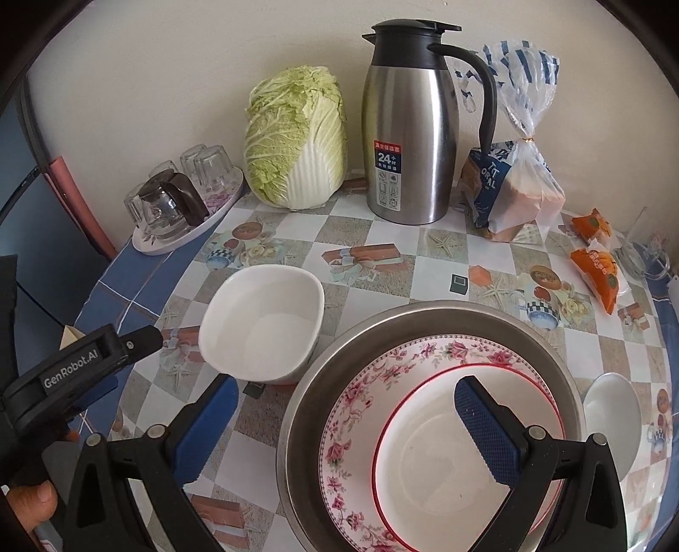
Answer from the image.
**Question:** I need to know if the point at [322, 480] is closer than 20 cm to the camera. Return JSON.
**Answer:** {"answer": true}

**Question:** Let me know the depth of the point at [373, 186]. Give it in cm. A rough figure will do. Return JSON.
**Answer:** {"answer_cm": 32}

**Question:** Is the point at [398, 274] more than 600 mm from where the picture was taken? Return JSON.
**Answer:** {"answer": false}

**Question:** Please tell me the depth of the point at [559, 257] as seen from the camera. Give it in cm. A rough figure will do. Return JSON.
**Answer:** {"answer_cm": 28}

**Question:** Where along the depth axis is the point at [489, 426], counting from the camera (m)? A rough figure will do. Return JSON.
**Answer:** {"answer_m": 0.07}

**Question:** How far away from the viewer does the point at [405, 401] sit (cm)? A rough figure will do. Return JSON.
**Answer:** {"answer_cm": 12}

